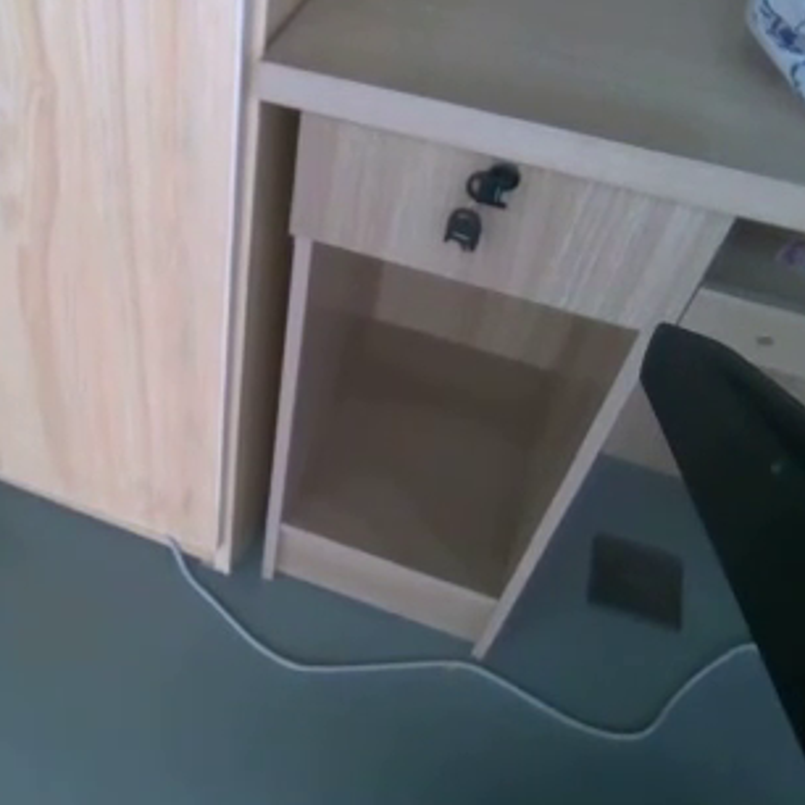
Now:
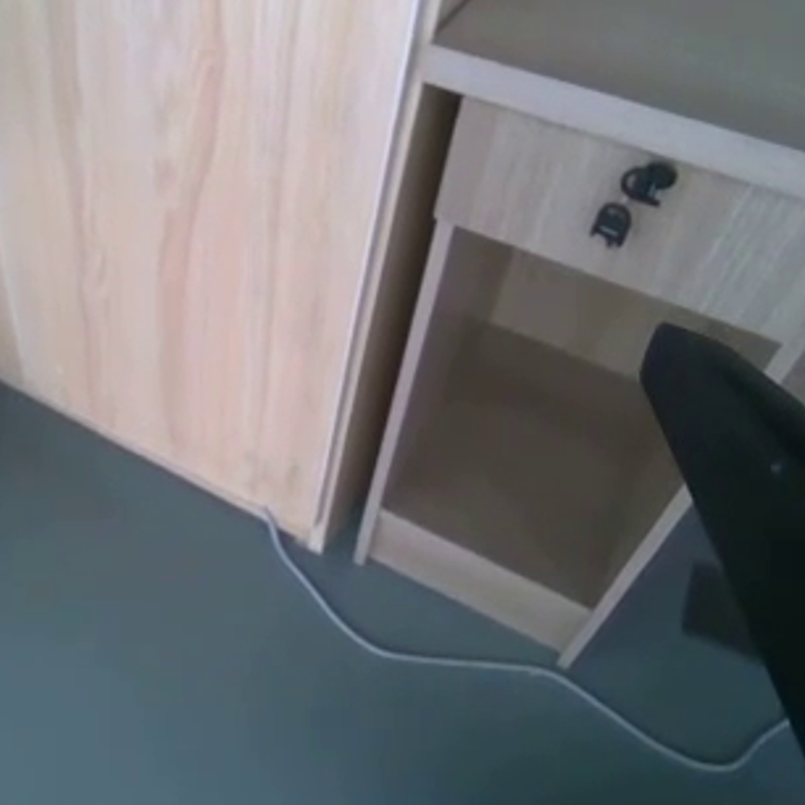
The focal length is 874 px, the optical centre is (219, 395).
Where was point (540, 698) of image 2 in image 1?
[458, 691]
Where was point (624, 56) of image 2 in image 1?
[457, 59]
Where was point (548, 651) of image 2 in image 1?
[462, 642]
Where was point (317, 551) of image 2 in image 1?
[224, 571]
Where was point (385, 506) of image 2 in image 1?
[286, 520]
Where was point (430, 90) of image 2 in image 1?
[267, 108]
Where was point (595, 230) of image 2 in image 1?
[448, 235]
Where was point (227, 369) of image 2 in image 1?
[107, 401]
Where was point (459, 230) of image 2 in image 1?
[317, 244]
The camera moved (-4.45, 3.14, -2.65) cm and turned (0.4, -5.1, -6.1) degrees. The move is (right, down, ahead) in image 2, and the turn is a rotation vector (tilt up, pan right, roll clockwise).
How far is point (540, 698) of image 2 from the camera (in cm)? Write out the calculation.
Same point in image 1: (458, 691)
Lens distortion: small
Corrected for the turn = (458, 691) rotated by (-0.4, 5.1, 6.1) degrees = (510, 735)
Disparity in y = 735 - 698 = 37 px
Pixels from centre = 735 - 395 = 340 px
Depth = (focal length * move down - pixels from centre * move ahead) / disparity = (874 * 3.14 - 340 * (-2.65)) / 37 = (2744.36 - (-901)) / 37 = 3645.36 / 37 = 98.5 cm
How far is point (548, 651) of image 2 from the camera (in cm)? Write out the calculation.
Same point in image 1: (462, 642)
Lens distortion: small
Corrected for the turn = (462, 642) rotated by (-0.4, 5.1, 6.1) degrees = (519, 685)
Disparity in y = 685 - 651 = 34 px
Pixels from centre = 685 - 395 = 290 px
Depth = (focal length * move down - pixels from centre * move ahead) / disparity = (874 * 3.14 - 290 * (-2.65)) / 34 = (2744.36 - (-768.5)) / 34 = 3512.86 / 34 = 103.3 cm
